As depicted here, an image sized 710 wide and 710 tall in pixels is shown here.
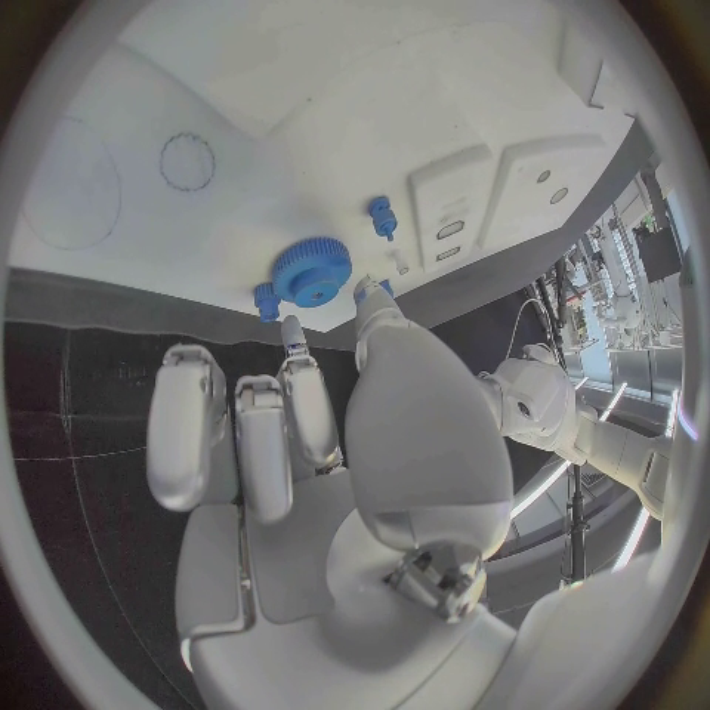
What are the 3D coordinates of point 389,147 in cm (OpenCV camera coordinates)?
(2.0, -7.9, 7.5)

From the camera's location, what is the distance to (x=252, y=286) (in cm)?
14.4

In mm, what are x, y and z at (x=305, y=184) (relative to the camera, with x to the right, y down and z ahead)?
(-21, -67, 83)

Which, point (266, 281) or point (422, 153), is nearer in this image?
point (422, 153)

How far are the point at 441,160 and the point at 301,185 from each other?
77 mm

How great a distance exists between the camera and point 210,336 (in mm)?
197

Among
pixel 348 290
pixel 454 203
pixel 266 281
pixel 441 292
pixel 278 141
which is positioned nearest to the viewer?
pixel 278 141

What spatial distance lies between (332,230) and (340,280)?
0.036 meters

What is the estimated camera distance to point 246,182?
0.229ft

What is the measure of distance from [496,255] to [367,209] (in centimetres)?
21.5

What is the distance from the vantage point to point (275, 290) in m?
0.137

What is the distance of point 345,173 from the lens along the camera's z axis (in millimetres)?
84

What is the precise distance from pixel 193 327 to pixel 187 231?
0.119m

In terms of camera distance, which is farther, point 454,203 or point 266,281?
point 266,281

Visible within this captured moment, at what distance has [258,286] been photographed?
0.144 m

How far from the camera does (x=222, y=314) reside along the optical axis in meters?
0.166

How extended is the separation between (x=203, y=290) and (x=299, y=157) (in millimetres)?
108

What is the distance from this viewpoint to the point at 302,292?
0.135m

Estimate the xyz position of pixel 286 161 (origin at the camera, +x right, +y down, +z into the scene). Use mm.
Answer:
(-27, -67, 69)

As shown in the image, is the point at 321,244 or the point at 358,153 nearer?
the point at 358,153

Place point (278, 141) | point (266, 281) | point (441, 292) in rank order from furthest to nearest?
point (441, 292), point (266, 281), point (278, 141)

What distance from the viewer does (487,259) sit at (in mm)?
221

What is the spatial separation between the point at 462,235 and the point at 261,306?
0.174 m
